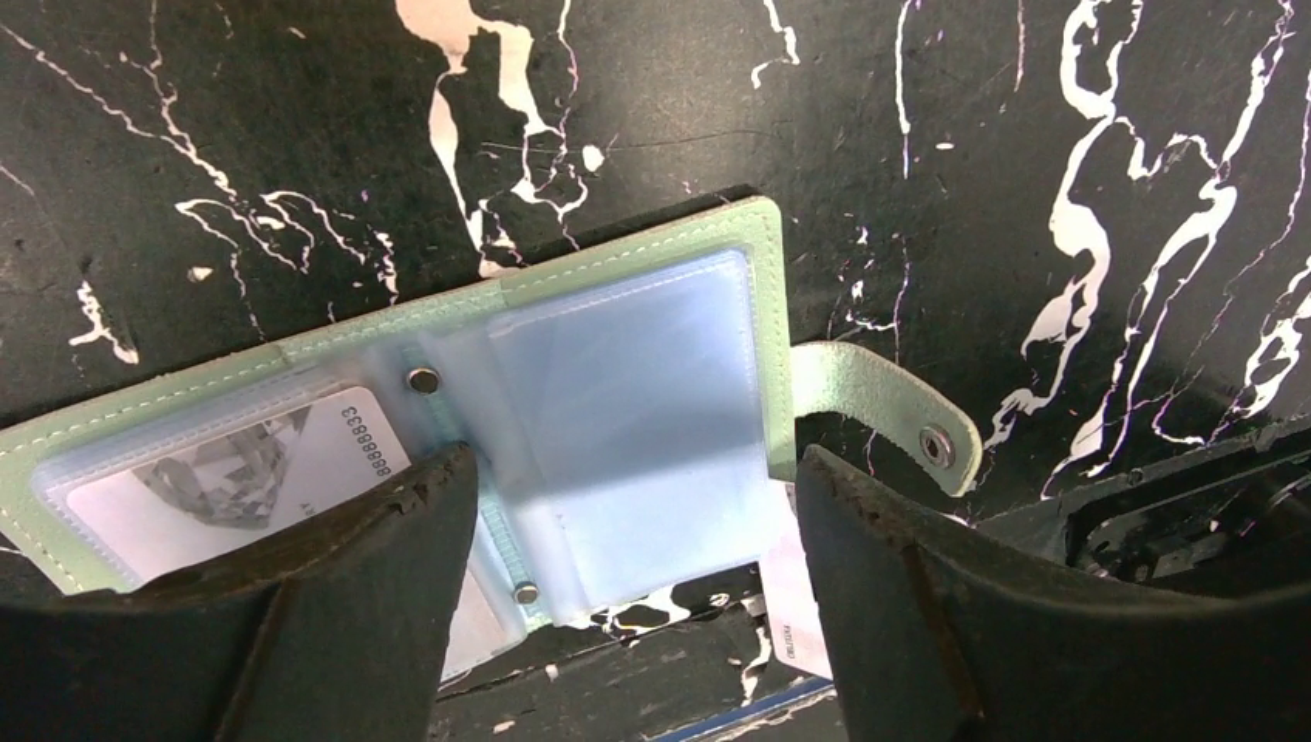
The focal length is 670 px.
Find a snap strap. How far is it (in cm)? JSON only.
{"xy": [888, 405], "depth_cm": 16.6}
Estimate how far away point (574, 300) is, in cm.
13.7
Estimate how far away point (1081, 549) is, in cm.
25.5
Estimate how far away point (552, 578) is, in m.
0.176
